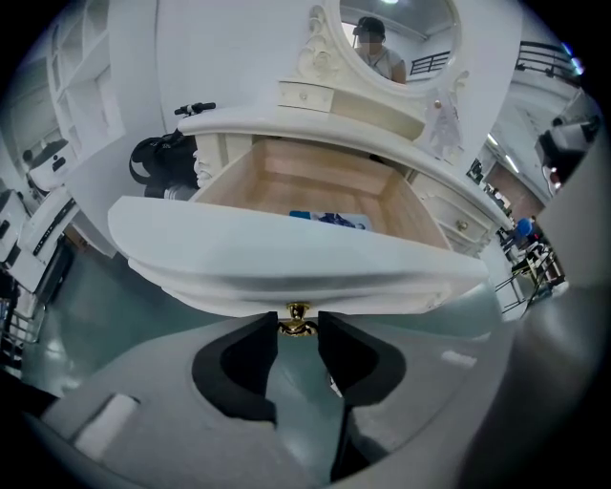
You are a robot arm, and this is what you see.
Which is further off, the surface at x=381, y=172 or the small brass knob located at x=297, y=321?
=> the surface at x=381, y=172
Guess how far the surface at x=264, y=326 is from the lens.
=> 7.9 cm
How far does the camera sit from the surface at x=368, y=145?
=> 19.7 cm
